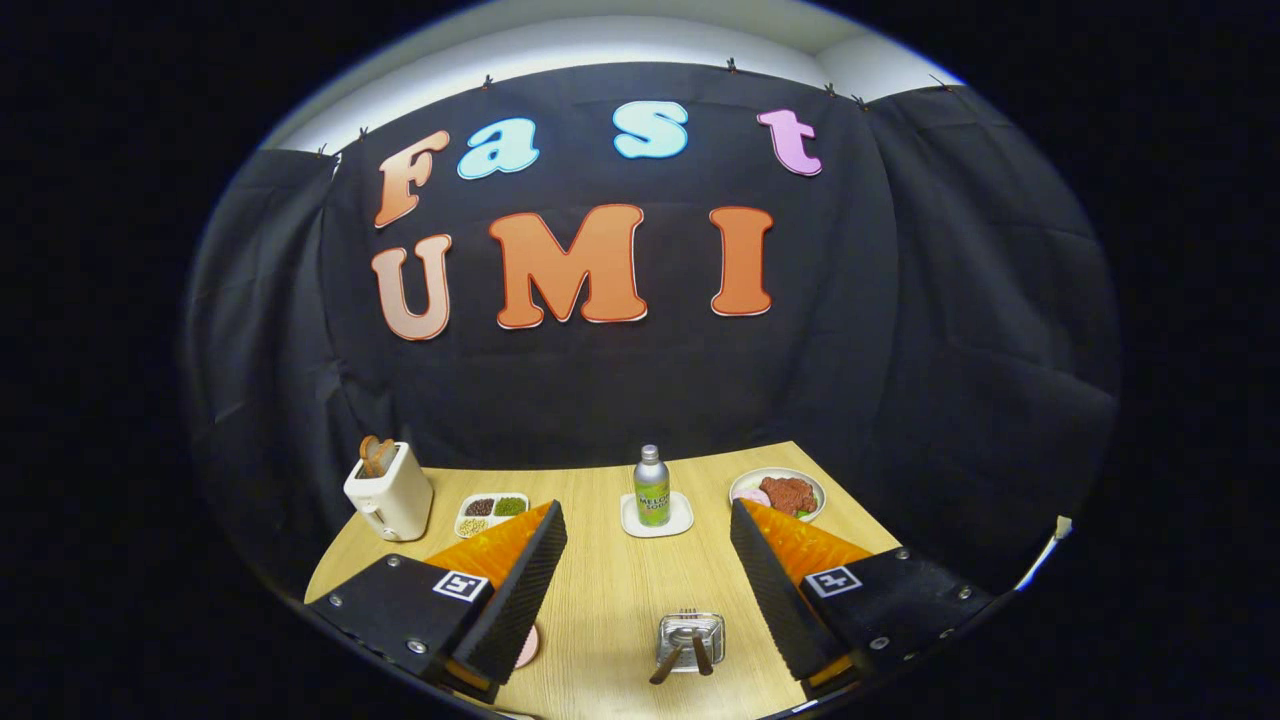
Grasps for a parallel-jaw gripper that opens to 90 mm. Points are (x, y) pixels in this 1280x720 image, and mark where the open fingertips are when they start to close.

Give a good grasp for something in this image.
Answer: [[628, 464], [671, 458]]

